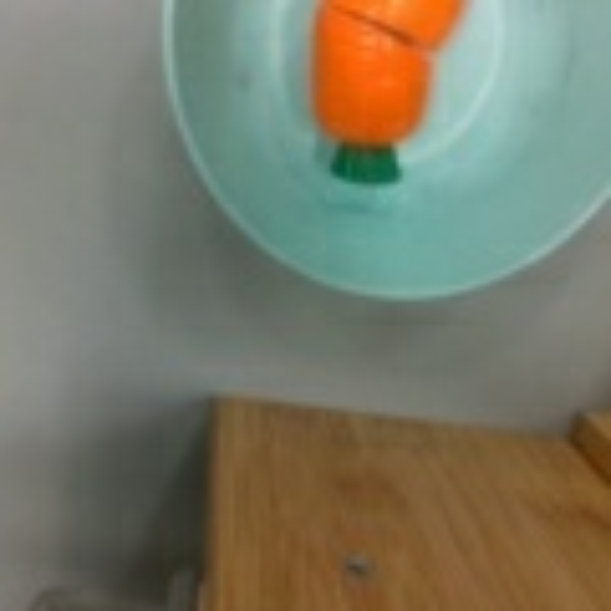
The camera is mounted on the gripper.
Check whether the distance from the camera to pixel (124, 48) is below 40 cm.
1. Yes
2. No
1.
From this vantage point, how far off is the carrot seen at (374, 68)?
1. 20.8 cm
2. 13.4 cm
1.
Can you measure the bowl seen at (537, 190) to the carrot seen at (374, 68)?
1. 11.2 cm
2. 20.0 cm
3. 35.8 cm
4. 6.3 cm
4.
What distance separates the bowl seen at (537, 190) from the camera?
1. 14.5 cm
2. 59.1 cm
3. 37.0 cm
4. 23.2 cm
4.
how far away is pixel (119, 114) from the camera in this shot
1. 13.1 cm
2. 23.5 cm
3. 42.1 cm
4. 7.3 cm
2.
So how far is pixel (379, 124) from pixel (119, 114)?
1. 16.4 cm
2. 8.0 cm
2.
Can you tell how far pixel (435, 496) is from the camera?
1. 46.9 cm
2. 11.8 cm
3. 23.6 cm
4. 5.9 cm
3.
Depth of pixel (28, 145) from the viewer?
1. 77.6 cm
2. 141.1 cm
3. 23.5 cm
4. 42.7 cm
3.
